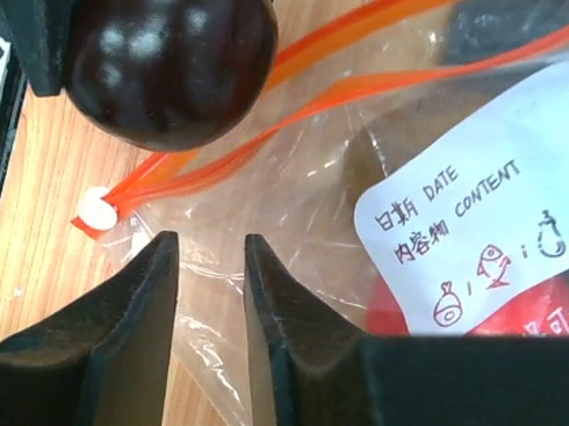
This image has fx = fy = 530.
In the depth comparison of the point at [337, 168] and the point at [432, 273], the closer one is the point at [432, 273].
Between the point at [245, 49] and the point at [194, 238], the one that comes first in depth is the point at [245, 49].
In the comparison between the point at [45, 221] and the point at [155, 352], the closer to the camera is the point at [155, 352].
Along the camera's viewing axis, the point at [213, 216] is 10in out.
